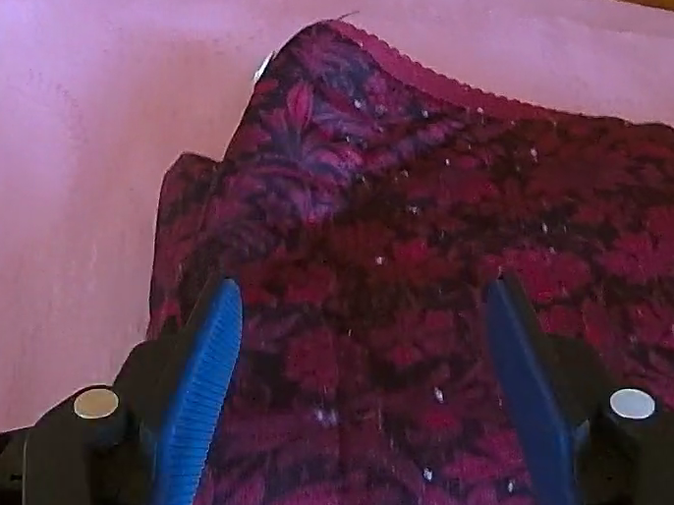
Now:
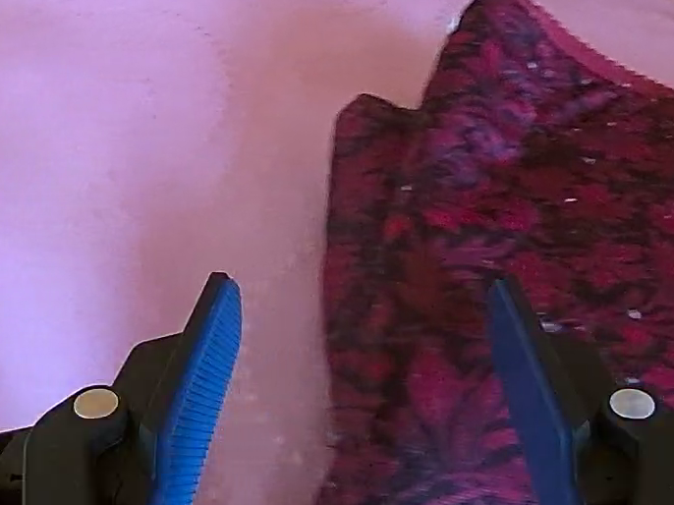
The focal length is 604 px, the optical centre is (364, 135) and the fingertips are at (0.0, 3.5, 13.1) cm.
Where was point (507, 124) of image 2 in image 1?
[317, 177]
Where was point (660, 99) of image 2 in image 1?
[521, 121]
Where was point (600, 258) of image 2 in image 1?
[405, 330]
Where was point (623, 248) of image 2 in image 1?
[437, 314]
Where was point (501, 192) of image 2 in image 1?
[299, 259]
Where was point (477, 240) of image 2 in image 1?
[256, 319]
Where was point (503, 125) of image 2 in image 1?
[311, 179]
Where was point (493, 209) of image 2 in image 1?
[282, 282]
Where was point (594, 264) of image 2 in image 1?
[397, 338]
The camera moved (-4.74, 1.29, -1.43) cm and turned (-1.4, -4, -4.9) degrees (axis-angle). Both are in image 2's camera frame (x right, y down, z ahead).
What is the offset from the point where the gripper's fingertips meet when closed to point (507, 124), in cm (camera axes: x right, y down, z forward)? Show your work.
In image 1: (317, 177)
Lens distortion: small
Corrected for the turn = (317, 177) rotated by (1.4, 4, 4.9) degrees = (356, 160)
Shift in x = 356 - 507 = -151 px
Pixels from centre = 356 - 364 = -8 px
Depth = (focal length * move right - pixels from centre * move ahead) / shift = (604 * (-4.74) - (-8) * (-1.43)) / (-151) = (-2862.96 - 11.44) / (-151) = -2874.4 / (-151) = 19.0 cm
Right of the camera = (x - centre x) * depth / focal length = (507 - 364) * 19.0 / 604 = 4.5 cm
Down from the camera = (y - centre y) * depth / focal length = (124 - 135) * 19.0 / 604 = -0.3 cm
Offset = (right, down, depth) - fingertips = (4.5, -0.3, 19.0) - (0.0, 3.5, 13.1) = (4.5, -3.8, 5.9) cm
Would closing now pinch that exact spot? no
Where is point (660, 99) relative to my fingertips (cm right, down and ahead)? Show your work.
In image 1: (521, 121)
Lens distortion: too large to triangulate
Estimated depth: about 20.9 cm
Right of the camera: about 11.3 cm
Down from the camera: about -1.4 cm
Offset = (right, down, depth) - fingertips = (11.3, -1.4, 20.9) - (0.0, 3.5, 13.1) = (11.3, -4.9, 7.8) cm
Would closing now pinch that exact spot? no
